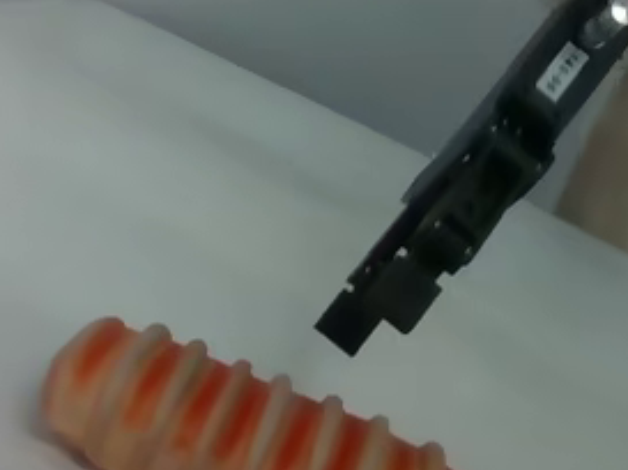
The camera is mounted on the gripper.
(1) Estimate depth: point (332, 448). In m, please.
Solution: ~0.416 m
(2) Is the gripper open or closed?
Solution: It looks closed
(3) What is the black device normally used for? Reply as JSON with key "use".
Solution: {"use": "gripping and moving objects"}
(4) How far off is the loaf at (256, 450) from whoever took this picture, in m?
Solution: ~0.407 m
(5) Which sits in front relative to the camera, point (373, 118) or point (624, 376)?
Solution: point (624, 376)
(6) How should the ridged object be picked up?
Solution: Gently, across its narrow middle
